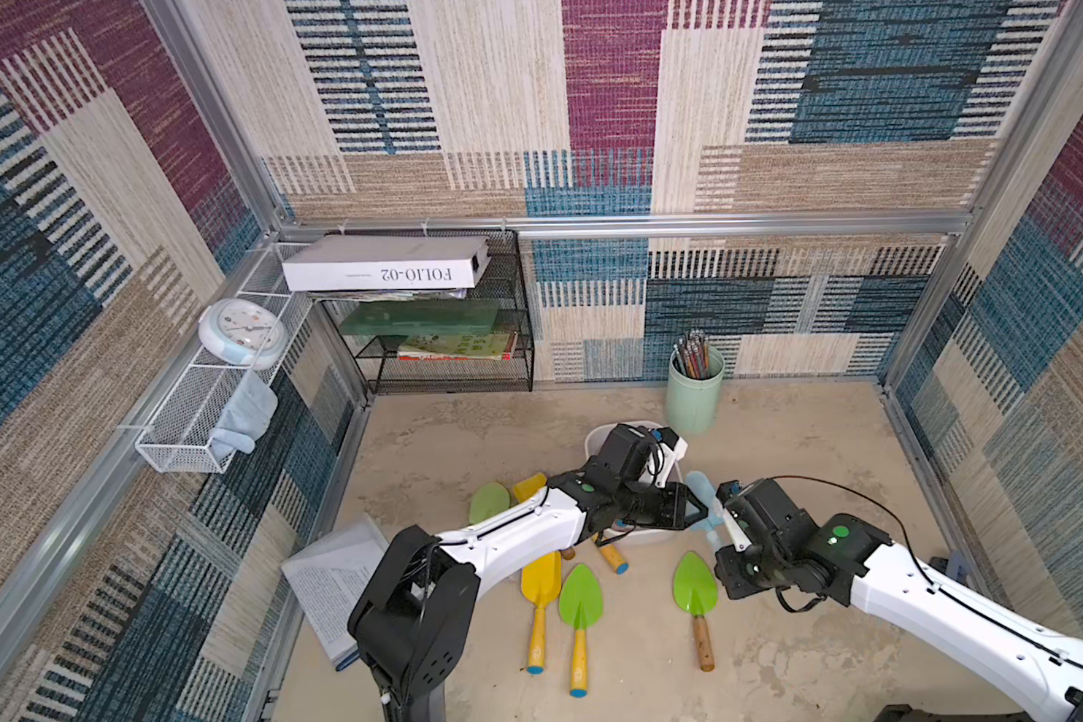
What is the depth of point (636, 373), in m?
1.254
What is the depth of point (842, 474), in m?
1.082
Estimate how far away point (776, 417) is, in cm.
117.5
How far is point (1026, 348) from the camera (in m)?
0.870
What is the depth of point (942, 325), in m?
1.091
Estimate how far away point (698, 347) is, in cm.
103.5
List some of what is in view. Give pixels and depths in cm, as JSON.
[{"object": "green trowel yellow handle", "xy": [581, 601], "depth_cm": 91.8}, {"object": "green trowel wooden handle", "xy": [694, 588], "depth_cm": 92.4}, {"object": "coloured pencils bundle", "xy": [692, 350], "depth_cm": 104.7}, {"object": "mint green pencil cup", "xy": [691, 401], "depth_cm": 108.0}]
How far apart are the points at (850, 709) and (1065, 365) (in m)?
0.588
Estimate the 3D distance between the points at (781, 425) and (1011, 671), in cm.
76.1
